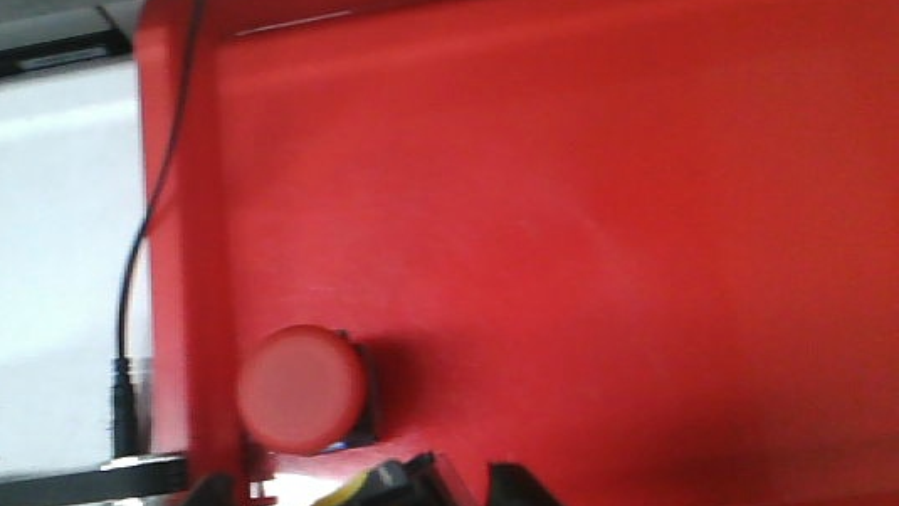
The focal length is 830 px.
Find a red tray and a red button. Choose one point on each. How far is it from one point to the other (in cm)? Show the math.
Red tray: at (594, 202), depth ≈ 32.0 cm
Red button: at (303, 379), depth ≈ 24.5 cm
Offset in the image plane ≈ 12.4 cm
Depth offset = 32.0 - 24.5 = 7.5 cm
Total distance = √(offset in the image plane² + depth offset²) = √(12.4² + 7.5²) = 14.5 cm
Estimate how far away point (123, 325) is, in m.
0.32
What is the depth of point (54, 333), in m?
0.34
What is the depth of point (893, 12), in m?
0.32
